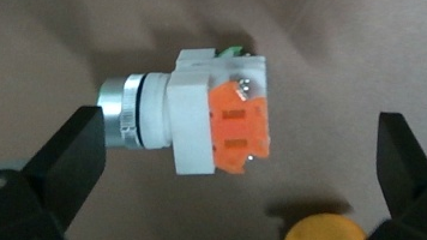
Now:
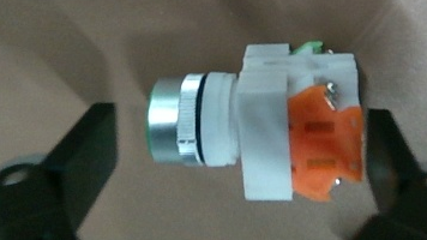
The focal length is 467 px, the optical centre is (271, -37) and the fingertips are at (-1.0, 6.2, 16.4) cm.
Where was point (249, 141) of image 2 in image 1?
[178, 127]
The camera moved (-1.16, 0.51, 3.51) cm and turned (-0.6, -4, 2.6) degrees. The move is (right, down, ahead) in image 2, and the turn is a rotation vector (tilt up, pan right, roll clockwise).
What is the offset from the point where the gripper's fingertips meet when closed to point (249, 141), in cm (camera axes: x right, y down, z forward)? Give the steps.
Same point in image 1: (178, 127)
Lens distortion: small
Corrected for the turn = (178, 127) rotated by (0.6, 4, -2.6) degrees = (219, 123)
Parallax in x = 219 − 249 = -30 px
Pixels from centre = 219 − 271 = -52 px
Depth = (focal length × move right − pixels from centre × move ahead) ÷ parallax = (467 × (-1.16) − (-52) × 3.51) ÷ (-30) = (-541.72 − (-182.52)) ÷ (-30) = -359.2 ÷ (-30) = 12.0 cm
Right of the camera = (x − centre x) × depth ÷ focal length = (249 − 271) × 12.0 ÷ 467 = -0.6 cm
Down from the camera = (y − centre y) × depth ÷ focal length = (141 − (-37)) × 12.0 ÷ 467 = 4.6 cm
From the fingertips = (right, down, depth) − fingertips = (-0.6, 4.6, 12.0) − (-1.0, 6.2, 16.4) = (0.4, -1.6, -4.4) cm
Between the fingers? no
